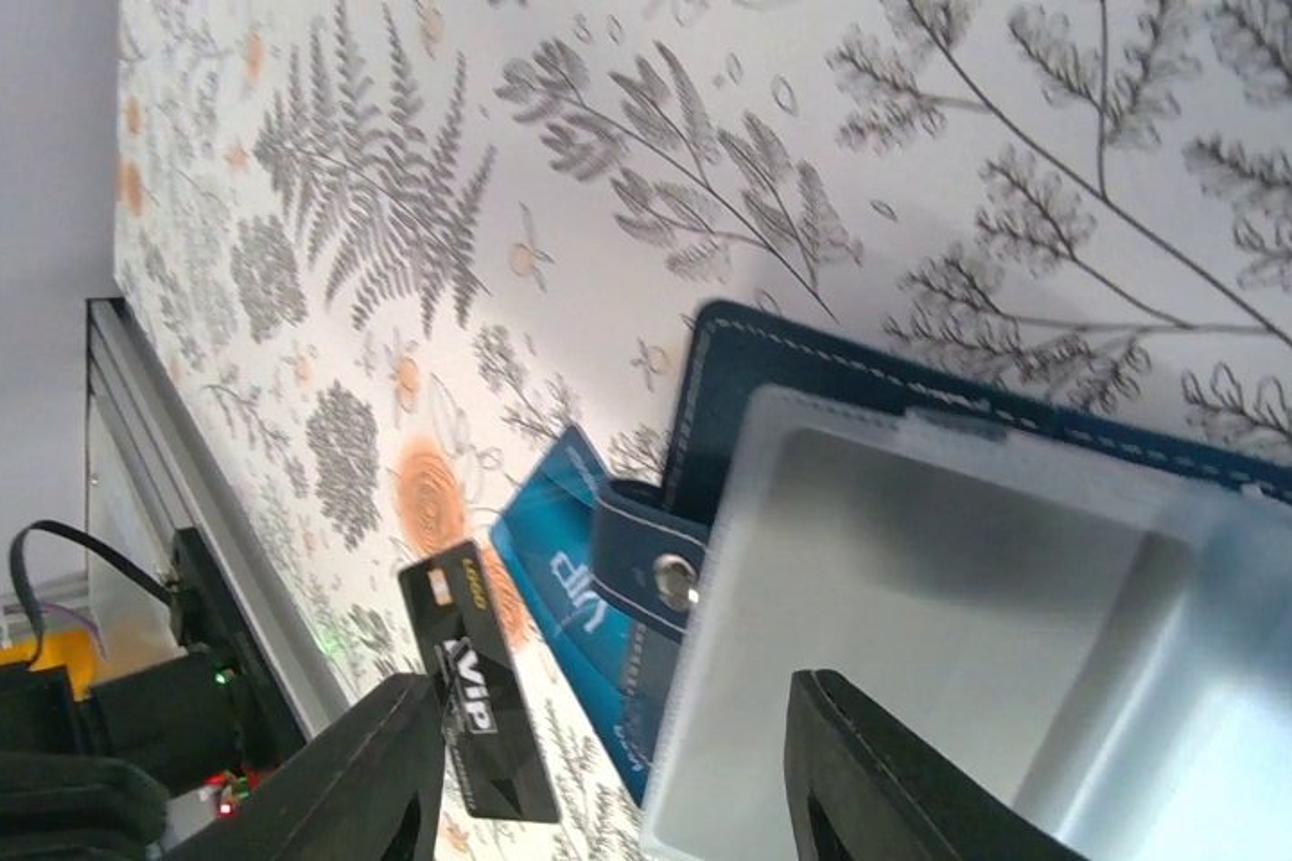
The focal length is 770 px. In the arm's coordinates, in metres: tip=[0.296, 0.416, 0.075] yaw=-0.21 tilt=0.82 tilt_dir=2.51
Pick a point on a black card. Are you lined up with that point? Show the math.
Black card: at (490, 736)
Going straight down, the gripper lands at: (772, 637)
Error right in the image ≈ -0.125 m
Error up in the image ≈ -0.078 m
Image right, in the arm's axes = (cos(yaw), sin(yaw)) = (cos(-0.21), sin(-0.21)) = (0.978, -0.208)
Image up, in the arm's axes = (-sin(yaw), cos(yaw)) = (0.208, 0.978)
Move = error right × image right + error up × image up = -0.125 × (0.978, -0.208) + (-0.078) × (0.208, 0.978) = (-0.138, -0.050) m
Goal = tip + move = (0.296, 0.416) + (-0.138, -0.050) = (0.158, 0.366) m
Length of the move = √((-0.138)² + (-0.050)²) = 0.147 m
Lined up (within 0.02 m)? 0.147 ≥ 0.02, so no
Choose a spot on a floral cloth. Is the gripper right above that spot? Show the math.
Floral cloth: at (449, 192)
Going straight down, the gripper lands at: (772, 637)
Error right in the image ≈ -0.127 m
Error up in the image ≈ 0.085 m
Image right, in the arm's axes = (cos(yaw), sin(yaw)) = (cos(-0.21), sin(-0.21)) = (0.978, -0.208)
Image up, in the arm's axes = (-sin(yaw), cos(yaw)) = (0.208, 0.978)
Move = error right × image right + error up × image up = -0.127 × (0.978, -0.208) + 0.085 × (0.208, 0.978) = (-0.107, 0.110) m
Goal = tip + move = (0.296, 0.416) + (-0.107, 0.110) = (0.189, 0.526) m
Length of the move = √((-0.107)² + 0.110²) = 0.153 m
Lined up (within 0.02 m)? 0.153 ≥ 0.02, so no
